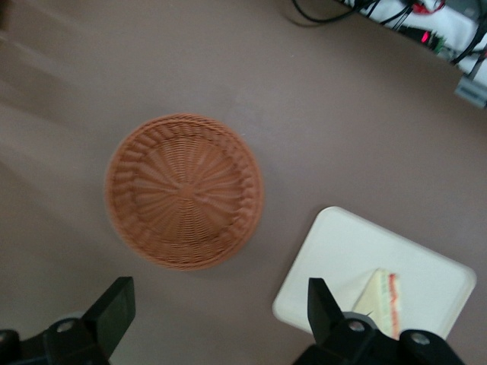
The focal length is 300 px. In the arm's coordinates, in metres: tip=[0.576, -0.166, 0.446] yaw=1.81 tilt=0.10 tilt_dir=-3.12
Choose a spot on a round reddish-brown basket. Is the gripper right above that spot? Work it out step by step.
Round reddish-brown basket: at (185, 189)
Where the gripper would land: (234, 197)
Gap right in the picture ≈ -0.096 m
Gap up in the picture ≈ 0.017 m
Picture right, in the arm's axes = (cos(yaw), sin(yaw)) = (cos(1.81), sin(1.81)) = (-0.237, 0.972)
Picture up, in the arm's axes = (-sin(yaw), cos(yaw)) = (-0.972, -0.237)
Move = gap right × picture right + gap up × picture up = -0.096 × (-0.237, 0.972) + 0.017 × (-0.972, -0.237) = (0.006, -0.097) m
New position = tip + move = (0.576, -0.166) + (0.006, -0.097) = (0.582, -0.263) m
Distance to move = √(0.006² + (-0.097)²) = 0.097 m
Lined up (within 0.02 m)? 0.097 ≥ 0.02, so no
